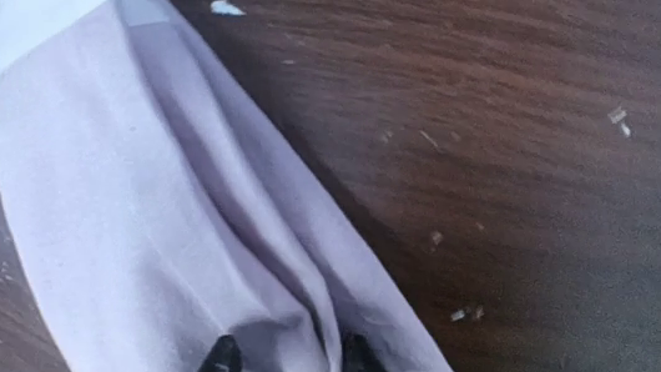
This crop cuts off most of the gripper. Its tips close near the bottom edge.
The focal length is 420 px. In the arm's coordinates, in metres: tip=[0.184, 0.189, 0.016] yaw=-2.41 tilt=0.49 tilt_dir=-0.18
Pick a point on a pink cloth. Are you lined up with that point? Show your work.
Pink cloth: at (171, 226)
Spot straight below the gripper: (290, 354)
Offset right in the picture ≈ -0.022 m
Offset up in the picture ≈ 0.034 m
Picture right, in the arm's axes = (cos(yaw), sin(yaw)) = (cos(-2.41), sin(-2.41)) = (-0.744, -0.668)
Picture up, in the arm's axes = (-sin(yaw), cos(yaw)) = (0.668, -0.744)
Move = offset right × picture right + offset up × picture up = -0.022 × (-0.744, -0.668) + 0.034 × (0.668, -0.744) = (0.039, -0.011) m
New position = tip + move = (0.184, 0.189) + (0.039, -0.011) = (0.223, 0.178) m
Distance to move = √(0.039² + (-0.011)²) = 0.041 m
Lined up (within 0.02 m)? 0.041 ≥ 0.02, so no
